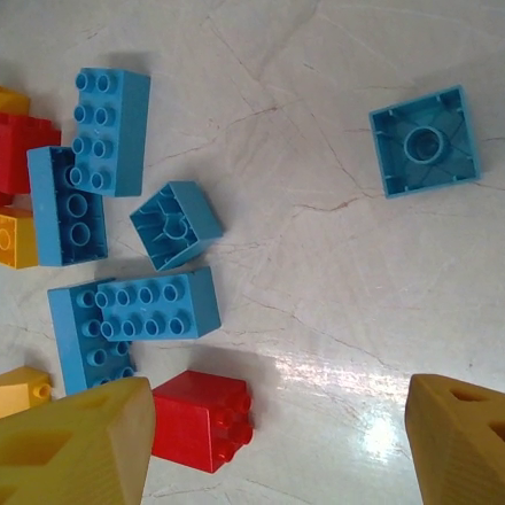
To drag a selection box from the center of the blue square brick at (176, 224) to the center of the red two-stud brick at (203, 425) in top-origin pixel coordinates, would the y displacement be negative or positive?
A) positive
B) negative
A) positive
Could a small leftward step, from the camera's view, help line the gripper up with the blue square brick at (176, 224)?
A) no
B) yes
B) yes
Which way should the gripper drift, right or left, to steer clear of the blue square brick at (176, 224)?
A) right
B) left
A) right
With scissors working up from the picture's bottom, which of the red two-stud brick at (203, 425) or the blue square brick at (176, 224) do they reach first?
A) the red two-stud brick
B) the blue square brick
A) the red two-stud brick
